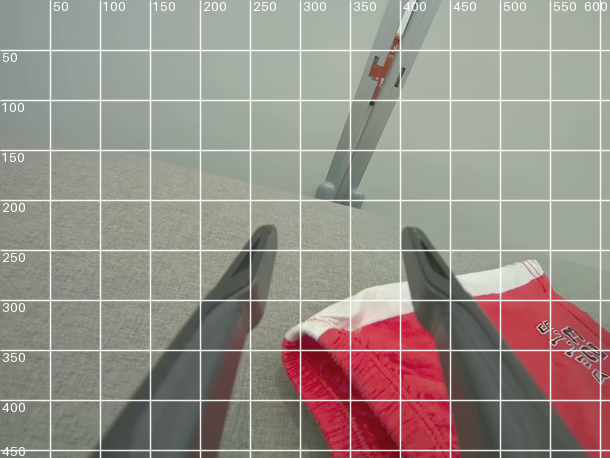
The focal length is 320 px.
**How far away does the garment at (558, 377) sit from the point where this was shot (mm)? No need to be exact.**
223 millimetres.

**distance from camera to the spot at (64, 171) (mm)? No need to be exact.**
277 millimetres.

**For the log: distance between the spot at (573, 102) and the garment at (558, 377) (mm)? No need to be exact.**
614 millimetres.

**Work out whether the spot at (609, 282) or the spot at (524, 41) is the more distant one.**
The spot at (524, 41).

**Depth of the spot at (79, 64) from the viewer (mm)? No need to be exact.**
534 millimetres.

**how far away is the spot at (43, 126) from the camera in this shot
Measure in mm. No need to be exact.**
597 millimetres.

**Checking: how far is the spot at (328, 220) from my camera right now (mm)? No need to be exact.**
325 millimetres.

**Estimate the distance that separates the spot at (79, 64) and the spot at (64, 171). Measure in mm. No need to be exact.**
388 millimetres.

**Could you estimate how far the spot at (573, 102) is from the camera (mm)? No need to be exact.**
569 millimetres.

